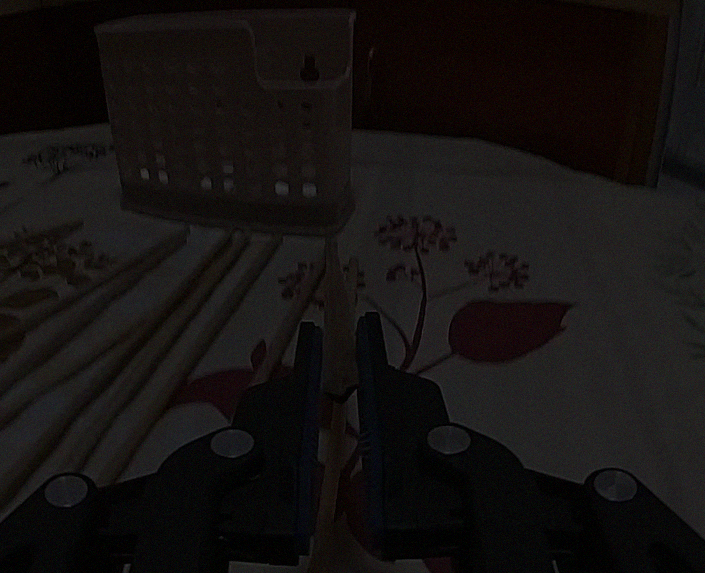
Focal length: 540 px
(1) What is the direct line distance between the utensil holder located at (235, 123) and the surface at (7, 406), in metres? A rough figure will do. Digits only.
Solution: 0.22
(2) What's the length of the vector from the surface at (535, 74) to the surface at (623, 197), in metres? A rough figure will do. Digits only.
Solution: 0.24
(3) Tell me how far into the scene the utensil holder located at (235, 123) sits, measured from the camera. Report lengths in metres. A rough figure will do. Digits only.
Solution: 0.33
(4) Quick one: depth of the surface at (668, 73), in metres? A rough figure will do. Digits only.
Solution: 1.05
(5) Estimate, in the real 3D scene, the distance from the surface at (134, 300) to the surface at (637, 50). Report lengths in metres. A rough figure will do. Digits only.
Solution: 0.57
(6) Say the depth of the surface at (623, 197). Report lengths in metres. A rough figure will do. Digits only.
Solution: 0.42
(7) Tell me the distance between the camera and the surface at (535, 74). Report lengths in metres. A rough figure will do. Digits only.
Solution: 0.58
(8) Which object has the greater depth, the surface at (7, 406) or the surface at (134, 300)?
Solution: surface at (134, 300)
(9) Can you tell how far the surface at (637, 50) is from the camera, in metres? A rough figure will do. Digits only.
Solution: 0.51
